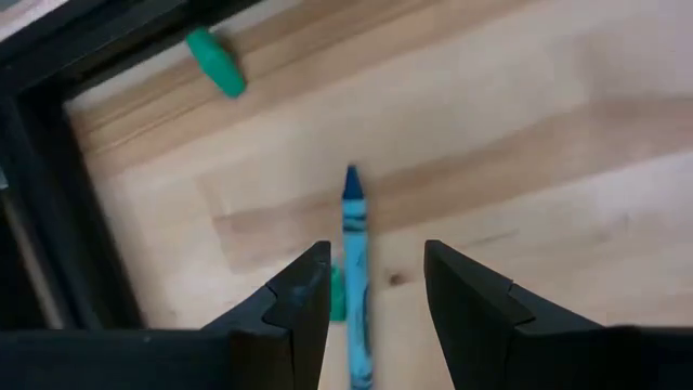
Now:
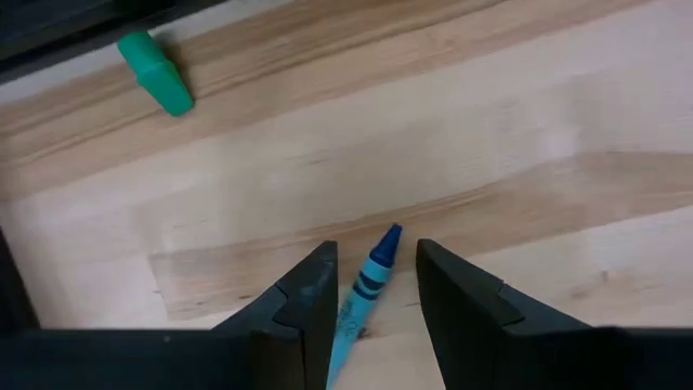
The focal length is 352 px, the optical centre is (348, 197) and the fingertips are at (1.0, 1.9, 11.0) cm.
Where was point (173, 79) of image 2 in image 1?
[228, 67]
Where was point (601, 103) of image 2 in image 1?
[605, 57]
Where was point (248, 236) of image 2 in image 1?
[293, 196]
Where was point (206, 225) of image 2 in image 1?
[258, 189]
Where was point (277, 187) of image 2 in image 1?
[316, 153]
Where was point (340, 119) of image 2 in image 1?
[368, 90]
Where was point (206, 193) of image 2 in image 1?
[258, 161]
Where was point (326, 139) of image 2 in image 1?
[357, 108]
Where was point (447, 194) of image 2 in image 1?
[468, 148]
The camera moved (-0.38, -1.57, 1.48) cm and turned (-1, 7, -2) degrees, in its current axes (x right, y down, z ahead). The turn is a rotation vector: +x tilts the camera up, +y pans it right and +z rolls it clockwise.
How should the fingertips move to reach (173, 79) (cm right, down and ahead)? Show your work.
In image 1: (228, 67)
Lens distortion: small
Without the rotation = (228, 67) rotated by (1, -7, 2) degrees = (182, 48)
Parallax in y = 48 − 79 = -31 px
Pixels from centre = 48 − 197 = -149 px
Depth = (focal length × move down − pixels from centre × move ahead) / parallax = (352 × (-1.57) − (-149) × 1.48) / (-31) = (-552.64 − (-220.52)) / (-31) = -332.12 / (-31) = 10.7 cm
Right of the camera = (x − centre x) × depth / focal length = (173 − 348) × 10.7 / 352 = -5.3 cm
Down from the camera = (y − centre y) × depth / focal length = (79 − 197) × 10.7 / 352 = -3.6 cm
Offset = (right, down, depth) − fingertips = (-5.3, -3.6, 10.7) − (1.0, 1.9, 11.0) = (-6.3, -5.5, -0.3) cm
Would the fingertips close on that exact spot? no
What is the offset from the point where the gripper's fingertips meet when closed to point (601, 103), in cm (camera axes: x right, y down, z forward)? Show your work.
In image 1: (605, 57)
Lens distortion: small
Without the rotation = (605, 57) rotated by (1, -7, 2) degrees = (550, 69)
Parallax in x = 550 − 601 = -51 px
Pixels from centre = 550 − 348 = 202 px
Depth = (focal length × move right − pixels from centre × move ahead) / parallax = (352 × (-0.38) − 202 × 1.48) / (-51) = (-133.76 − 298.96) / (-51) = -432.72 / (-51) = 8.5 cm
Right of the camera = (x − centre x) × depth / focal length = (601 − 348) × 8.5 / 352 = 6.1 cm
Down from the camera = (y − centre y) × depth / focal length = (103 − 197) × 8.5 / 352 = -2.3 cm
Offset = (right, down, depth) − fingertips = (6.1, -2.3, 8.5) − (1.0, 1.9, 11.0) = (5.1, -4.2, -2.5) cm
Would the fingertips close on that exact spot? no
